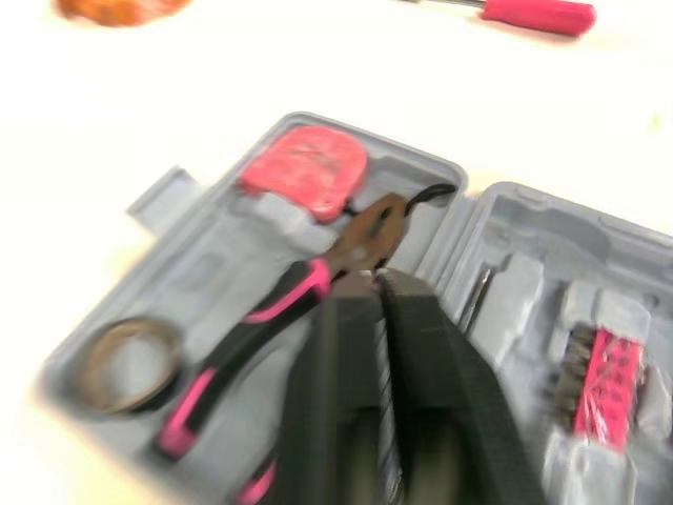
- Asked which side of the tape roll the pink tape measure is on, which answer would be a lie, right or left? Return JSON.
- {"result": "left"}
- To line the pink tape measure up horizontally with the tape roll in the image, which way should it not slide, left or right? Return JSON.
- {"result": "right"}
